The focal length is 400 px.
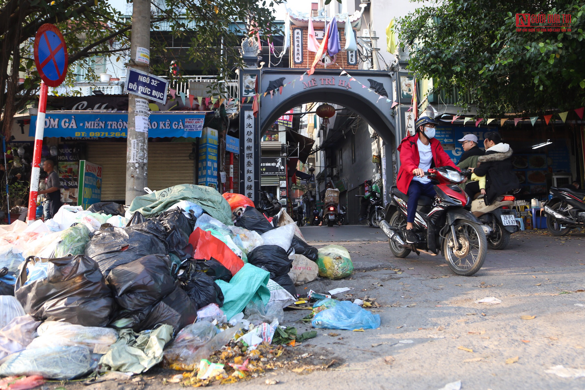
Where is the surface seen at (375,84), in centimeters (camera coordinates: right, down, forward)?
(280, -373, 1355)

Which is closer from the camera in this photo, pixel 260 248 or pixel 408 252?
pixel 260 248

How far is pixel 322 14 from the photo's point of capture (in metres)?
17.5

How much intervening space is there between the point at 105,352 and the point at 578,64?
26.6ft

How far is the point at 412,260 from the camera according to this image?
547 centimetres

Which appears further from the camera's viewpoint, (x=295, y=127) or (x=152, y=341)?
(x=295, y=127)

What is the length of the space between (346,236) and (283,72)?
649 centimetres

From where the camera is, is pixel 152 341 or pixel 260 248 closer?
pixel 152 341

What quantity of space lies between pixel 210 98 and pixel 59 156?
4.18m

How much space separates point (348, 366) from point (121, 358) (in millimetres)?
1172

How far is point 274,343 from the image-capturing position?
2.46 metres

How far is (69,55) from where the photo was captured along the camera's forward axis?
7992 millimetres

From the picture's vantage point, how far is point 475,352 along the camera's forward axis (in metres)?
2.17

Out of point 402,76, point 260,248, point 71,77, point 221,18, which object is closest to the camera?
point 260,248

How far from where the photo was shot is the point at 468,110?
35.5 ft

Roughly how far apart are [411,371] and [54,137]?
1056cm

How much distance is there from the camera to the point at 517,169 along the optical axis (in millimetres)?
12695

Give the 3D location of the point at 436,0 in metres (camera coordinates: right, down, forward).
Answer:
(3.53, -4.76, 9.82)

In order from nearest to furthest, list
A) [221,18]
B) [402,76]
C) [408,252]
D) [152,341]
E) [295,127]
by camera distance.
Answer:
[152,341]
[408,252]
[221,18]
[402,76]
[295,127]

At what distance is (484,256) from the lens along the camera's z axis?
393 centimetres

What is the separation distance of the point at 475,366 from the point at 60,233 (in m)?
3.07

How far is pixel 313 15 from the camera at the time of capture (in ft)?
63.0

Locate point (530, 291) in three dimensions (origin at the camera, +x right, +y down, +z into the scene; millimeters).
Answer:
(2069, 840, 3500)
